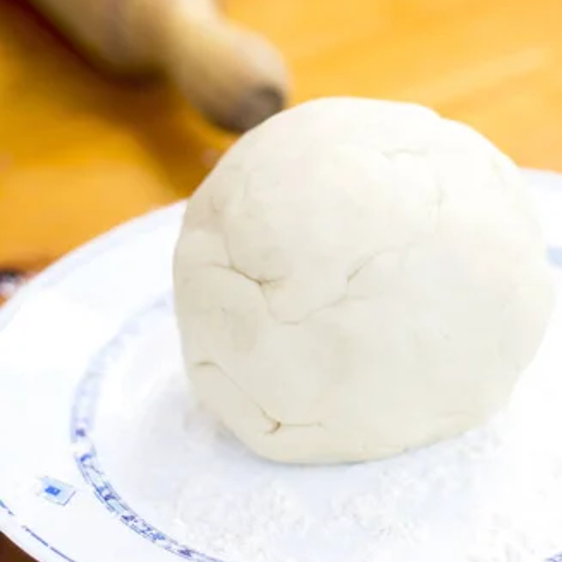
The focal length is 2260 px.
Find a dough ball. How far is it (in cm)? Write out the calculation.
Location: (358, 281)
Opposite edges: (189, 370), (526, 195)
Span in the image = √((526 - 189)² + (370 - 195)²) = 380 px
Actual span ≈ 11.7 cm
Distance = focal length · actual span / span in the image = 2260 · 11.7 / 380 = 69.6 cm
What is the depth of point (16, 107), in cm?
93.8
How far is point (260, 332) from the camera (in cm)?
69.6
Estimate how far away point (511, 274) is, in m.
0.705
